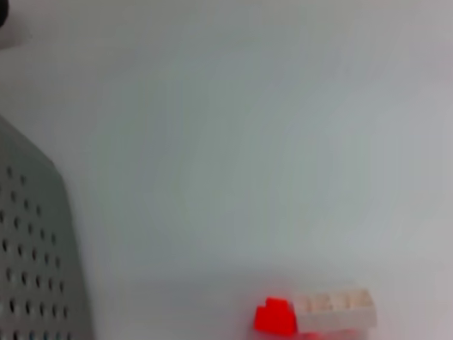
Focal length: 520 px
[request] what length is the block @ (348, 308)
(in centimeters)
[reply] ~3.0 centimeters
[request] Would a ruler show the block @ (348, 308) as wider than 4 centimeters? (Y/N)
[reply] N
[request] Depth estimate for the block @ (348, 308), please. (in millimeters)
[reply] ~207 millimeters
